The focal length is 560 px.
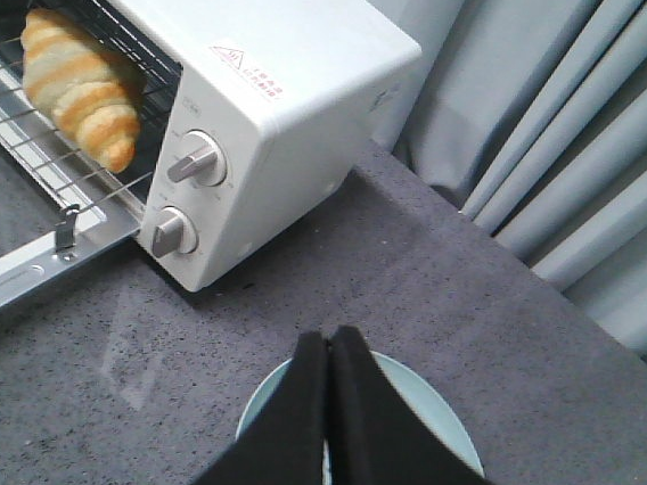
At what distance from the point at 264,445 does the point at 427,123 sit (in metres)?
0.664

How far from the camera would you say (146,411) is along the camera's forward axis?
39.3 centimetres

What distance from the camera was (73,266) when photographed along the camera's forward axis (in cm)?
39.1

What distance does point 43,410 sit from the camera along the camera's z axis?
367 mm

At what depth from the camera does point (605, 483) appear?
0.519 meters

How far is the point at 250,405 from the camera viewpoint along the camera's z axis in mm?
398

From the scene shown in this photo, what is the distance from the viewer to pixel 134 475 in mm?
367

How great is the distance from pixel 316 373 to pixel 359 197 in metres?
0.537

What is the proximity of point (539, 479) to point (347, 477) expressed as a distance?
48.8cm

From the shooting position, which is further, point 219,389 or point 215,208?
point 219,389

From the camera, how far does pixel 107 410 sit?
1.258 feet

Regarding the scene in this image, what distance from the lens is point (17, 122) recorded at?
43.6cm

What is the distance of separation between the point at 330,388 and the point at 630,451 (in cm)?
58.2

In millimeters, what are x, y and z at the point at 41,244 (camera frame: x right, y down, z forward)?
(-194, 1, 391)

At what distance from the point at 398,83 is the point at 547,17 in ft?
0.699

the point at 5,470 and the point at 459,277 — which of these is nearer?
the point at 5,470

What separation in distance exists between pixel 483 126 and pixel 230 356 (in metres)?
0.398

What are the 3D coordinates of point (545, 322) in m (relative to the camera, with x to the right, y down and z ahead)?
(0.246, 0.089, 0.621)

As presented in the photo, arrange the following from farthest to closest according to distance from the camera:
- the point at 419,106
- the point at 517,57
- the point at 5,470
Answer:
the point at 419,106 → the point at 517,57 → the point at 5,470

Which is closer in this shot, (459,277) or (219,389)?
(219,389)

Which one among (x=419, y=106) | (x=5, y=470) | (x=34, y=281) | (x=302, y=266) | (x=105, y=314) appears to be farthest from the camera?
(x=419, y=106)

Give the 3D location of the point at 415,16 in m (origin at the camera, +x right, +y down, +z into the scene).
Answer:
(0.099, -0.244, 0.595)

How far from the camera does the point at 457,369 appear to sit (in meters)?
0.530
